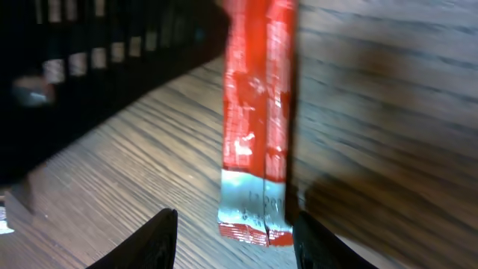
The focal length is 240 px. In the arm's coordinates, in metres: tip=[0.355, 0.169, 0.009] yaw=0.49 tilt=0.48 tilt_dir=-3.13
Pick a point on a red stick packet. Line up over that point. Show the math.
Red stick packet: at (251, 217)
Going straight down, the gripper lands at: (241, 216)
Offset right in the image ≈ 0.003 m
Offset up in the image ≈ -0.001 m
Image right, in the arm's axes = (cos(yaw), sin(yaw)) = (cos(0.49), sin(0.49)) = (0.882, 0.471)
Image up, in the arm's axes = (-sin(yaw), cos(yaw)) = (-0.471, 0.882)
Move = offset right × image right + offset up × image up = 0.003 × (0.882, 0.471) + (-0.001) × (-0.471, 0.882) = (0.003, 0.001) m
Goal = tip + move = (0.355, 0.169) + (0.003, 0.001) = (0.358, 0.170) m
Distance to move = √(0.003² + 0.001²) = 0.003 m
Lined up to begin with (within 0.02 m)? 0.003 < 0.02, so yes
